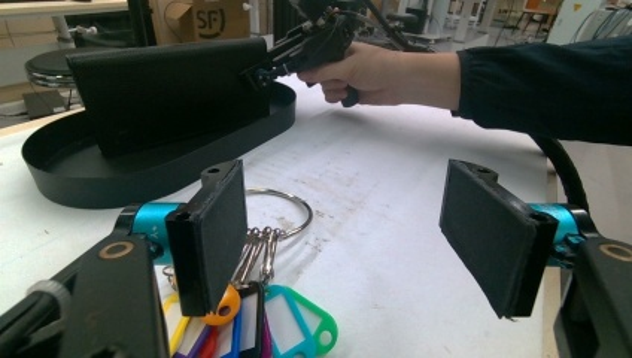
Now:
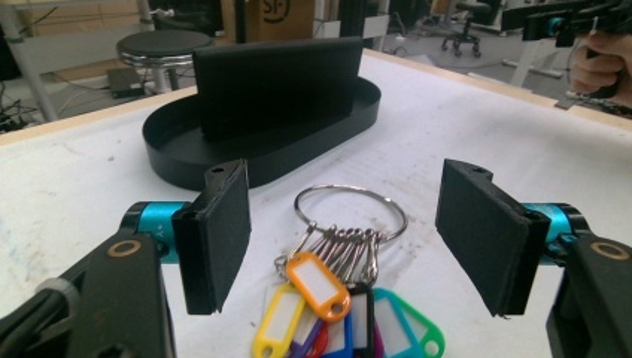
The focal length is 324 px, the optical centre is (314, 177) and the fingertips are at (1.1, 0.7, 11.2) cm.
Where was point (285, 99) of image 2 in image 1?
[191, 106]
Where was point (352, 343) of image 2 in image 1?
[239, 346]
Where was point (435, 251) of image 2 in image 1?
[341, 243]
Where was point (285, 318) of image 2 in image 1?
[171, 329]
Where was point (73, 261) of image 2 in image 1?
out of view
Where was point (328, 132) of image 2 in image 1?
[238, 135]
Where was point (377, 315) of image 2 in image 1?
[269, 313]
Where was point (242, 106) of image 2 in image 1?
[140, 116]
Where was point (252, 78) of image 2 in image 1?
[148, 85]
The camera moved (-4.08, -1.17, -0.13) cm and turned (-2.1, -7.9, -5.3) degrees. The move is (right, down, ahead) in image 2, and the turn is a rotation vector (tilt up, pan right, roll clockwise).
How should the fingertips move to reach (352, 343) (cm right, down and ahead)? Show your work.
In image 1: (239, 346)
Lens distortion: small
Without the rotation = (239, 346) rotated by (2.1, 7.9, 5.3) degrees = (272, 322)
Disparity in x = 272 - 352 = -80 px
Pixels from centre = 272 - 314 = -42 px
Depth = (focal length · move right - pixels from centre · move ahead) / disparity = (324 · (-4.08) - (-42) · (-0.13)) / (-80) = (-1321.92 - 5.46) / (-80) = -1327.38 / (-80) = 16.6 cm
Right of the camera = (x - centre x) · depth / focal length = (352 - 314) · 16.6 / 324 = 1.9 cm
Down from the camera = (y - centre y) · depth / focal length = (343 - 177) · 16.6 / 324 = 8.5 cm
Offset = (right, down, depth) - fingertips = (1.9, 8.5, 16.6) - (1.1, 0.7, 11.2) = (0.8, 7.8, 5.4) cm
Between the fingers? no
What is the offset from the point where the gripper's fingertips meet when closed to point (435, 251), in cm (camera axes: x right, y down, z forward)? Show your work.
In image 1: (341, 243)
Lens distortion: small
Without the rotation = (341, 243) rotated by (2.1, 7.9, 5.3) degrees = (381, 236)
Disparity in x = 381 - 435 = -54 px
Pixels from centre = 381 - 314 = 67 px
Depth = (focal length · move right - pixels from centre · move ahead) / disparity = (324 · (-4.08) - 67 · (-0.13)) / (-54) = (-1321.92 - (-8.71)) / (-54) = -1313.21 / (-54) = 24.3 cm
Right of the camera = (x - centre x) · depth / focal length = (435 - 314) · 24.3 / 324 = 9.1 cm
Down from the camera = (y - centre y) · depth / focal length = (251 - 177) · 24.3 / 324 = 5.5 cm
Offset = (right, down, depth) - fingertips = (9.1, 5.5, 24.3) - (1.1, 0.7, 11.2) = (8.0, 4.8, 13.1) cm
Between the fingers? no
